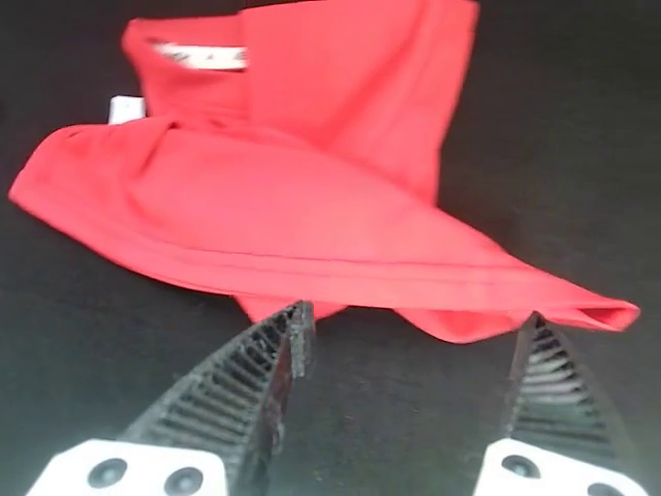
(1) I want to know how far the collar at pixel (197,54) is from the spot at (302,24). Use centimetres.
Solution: 5.9 centimetres
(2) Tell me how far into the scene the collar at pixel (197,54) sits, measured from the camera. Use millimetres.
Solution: 255 millimetres
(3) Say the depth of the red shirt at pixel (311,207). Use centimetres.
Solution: 21.1 centimetres
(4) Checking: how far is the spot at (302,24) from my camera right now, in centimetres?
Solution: 24.7 centimetres
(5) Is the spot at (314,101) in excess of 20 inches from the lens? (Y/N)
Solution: N
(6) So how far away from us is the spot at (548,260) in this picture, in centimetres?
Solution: 24.4 centimetres
